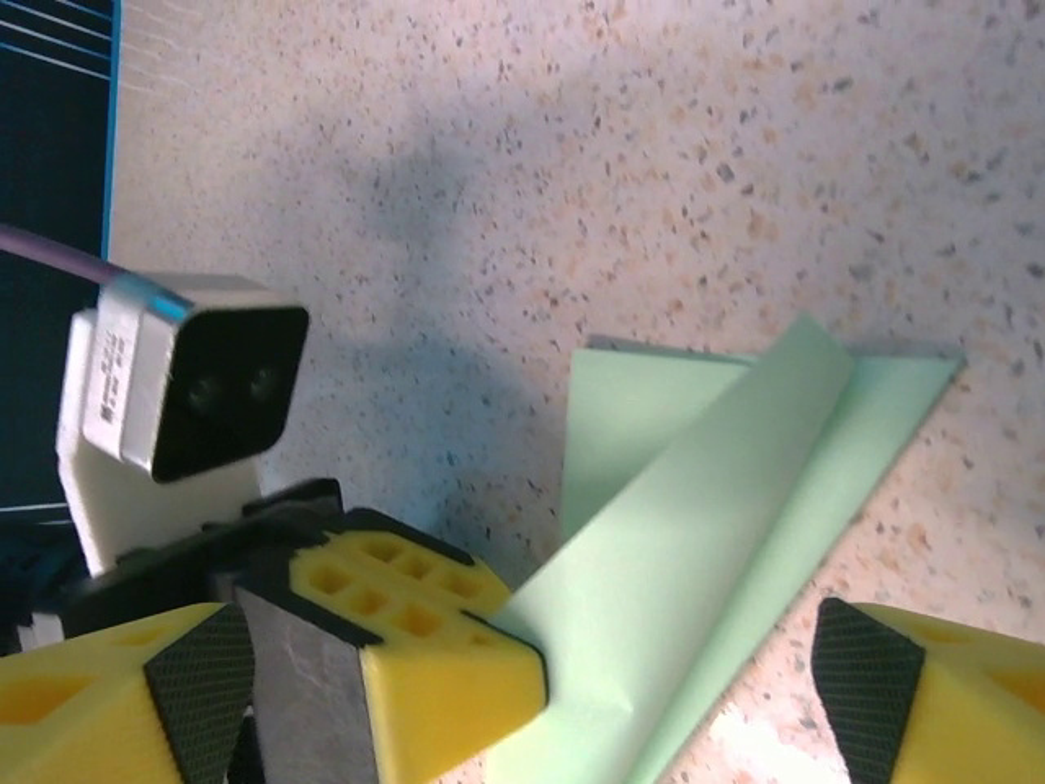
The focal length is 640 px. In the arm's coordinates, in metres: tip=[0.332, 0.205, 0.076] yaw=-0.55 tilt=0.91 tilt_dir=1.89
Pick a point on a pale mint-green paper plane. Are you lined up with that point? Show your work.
Pale mint-green paper plane: pixel (720, 472)
Going straight down, the gripper lands at: (703, 582)
Offset right in the picture ≈ 0.005 m
Offset up in the picture ≈ 0.022 m
Picture right, in the arm's axes = (cos(yaw), sin(yaw)) = (cos(-0.55), sin(-0.55)) = (0.853, -0.523)
Picture up, in the arm's axes = (-sin(yaw), cos(yaw)) = (0.523, 0.853)
Move = offset right × picture right + offset up × picture up = 0.005 × (0.853, -0.523) + 0.022 × (0.523, 0.853) = (0.016, 0.016) m
Goal = tip + move = (0.332, 0.205) + (0.016, 0.016) = (0.348, 0.221) m
Length of the move = √(0.016² + 0.016²) = 0.023 m
Lined up (within 0.02 m)? 0.023 ≥ 0.02, so no
